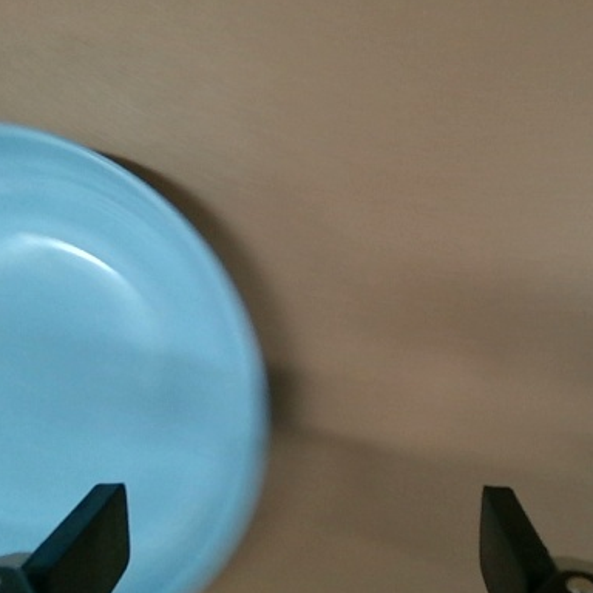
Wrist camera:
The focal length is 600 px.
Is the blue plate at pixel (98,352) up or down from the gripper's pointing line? up
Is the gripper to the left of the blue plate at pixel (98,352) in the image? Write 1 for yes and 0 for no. 0
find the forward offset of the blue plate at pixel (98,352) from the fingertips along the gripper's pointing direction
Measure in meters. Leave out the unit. 0.073
